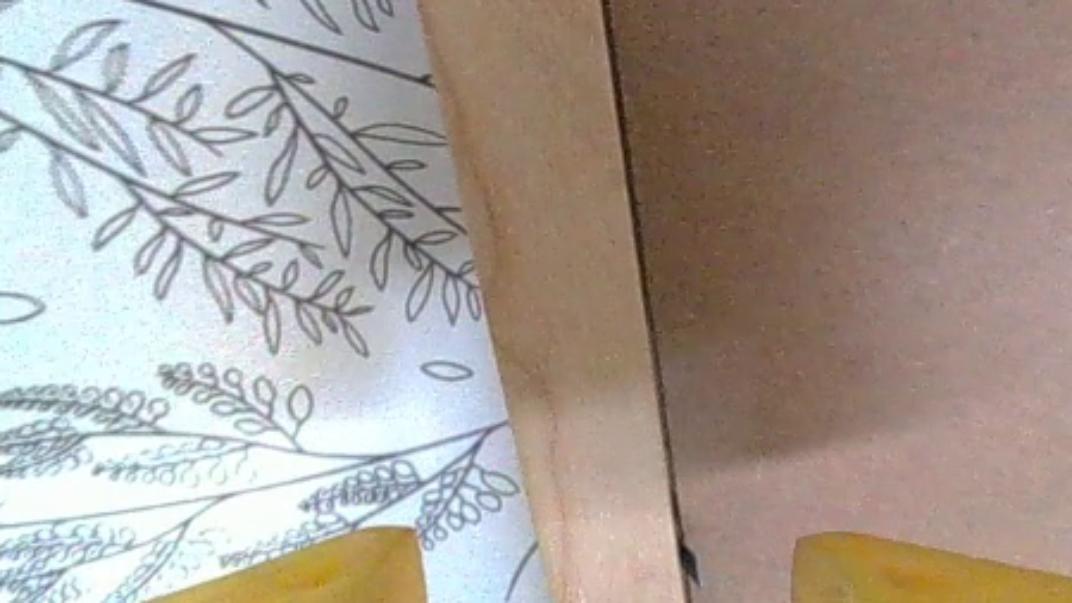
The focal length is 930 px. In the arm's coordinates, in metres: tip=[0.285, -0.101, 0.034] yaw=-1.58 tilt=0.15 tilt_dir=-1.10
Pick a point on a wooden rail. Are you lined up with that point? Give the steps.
Wooden rail: at (506, 132)
Where the gripper would land: (641, 523)
Gap right in the picture ≈ -0.011 m
Gap up in the picture ≈ 0.045 m
Picture right, in the arm's axes = (cos(yaw), sin(yaw)) = (cos(-1.58), sin(-1.58)) = (-0.009, -1.000)
Picture up, in the arm's axes = (-sin(yaw), cos(yaw)) = (1.000, -0.009)
Move = gap right · picture right + gap up · picture up = -0.011 · (-0.009, -1.000) + 0.045 · (1.000, -0.009) = (0.045, 0.011) m
Goal = tip + move = (0.285, -0.101) + (0.045, 0.011) = (0.330, -0.090) m
Distance to move = √(0.045² + 0.011²) = 0.046 m
Lined up (within 0.02 m)? 0.046 ≥ 0.02, so no
